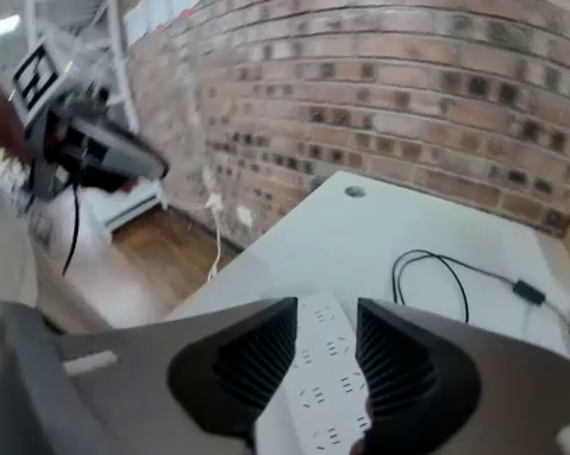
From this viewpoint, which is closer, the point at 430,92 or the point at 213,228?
the point at 430,92

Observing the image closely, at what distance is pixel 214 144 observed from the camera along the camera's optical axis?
0.93 meters

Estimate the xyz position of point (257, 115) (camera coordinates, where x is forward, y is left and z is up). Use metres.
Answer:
(0.672, 0.105, 0.383)

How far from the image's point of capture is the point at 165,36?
2.391 ft

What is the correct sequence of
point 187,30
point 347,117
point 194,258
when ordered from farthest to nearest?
1. point 194,258
2. point 187,30
3. point 347,117

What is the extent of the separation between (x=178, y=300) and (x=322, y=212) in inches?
43.63

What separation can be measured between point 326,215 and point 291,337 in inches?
14.12

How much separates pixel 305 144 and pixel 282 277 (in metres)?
0.45

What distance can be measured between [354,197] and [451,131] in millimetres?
283

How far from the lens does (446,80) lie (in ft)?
0.96

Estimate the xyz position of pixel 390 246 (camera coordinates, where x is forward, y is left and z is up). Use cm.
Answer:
(35.9, -19.2, -3.9)

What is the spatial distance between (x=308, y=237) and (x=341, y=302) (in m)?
0.14

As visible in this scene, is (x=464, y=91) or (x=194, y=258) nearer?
(x=464, y=91)

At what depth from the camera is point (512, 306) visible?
218 mm

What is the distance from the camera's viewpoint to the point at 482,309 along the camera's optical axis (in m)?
0.23

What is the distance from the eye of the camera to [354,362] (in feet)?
0.67

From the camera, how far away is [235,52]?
0.57 m

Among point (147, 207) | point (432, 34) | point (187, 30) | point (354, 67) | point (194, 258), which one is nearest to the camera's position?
point (432, 34)

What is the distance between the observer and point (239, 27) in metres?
0.50

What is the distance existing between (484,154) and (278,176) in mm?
658

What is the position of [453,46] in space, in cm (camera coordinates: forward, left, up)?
(24.2, -32.6, 36.1)

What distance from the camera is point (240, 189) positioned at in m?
0.99

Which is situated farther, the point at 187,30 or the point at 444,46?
the point at 187,30
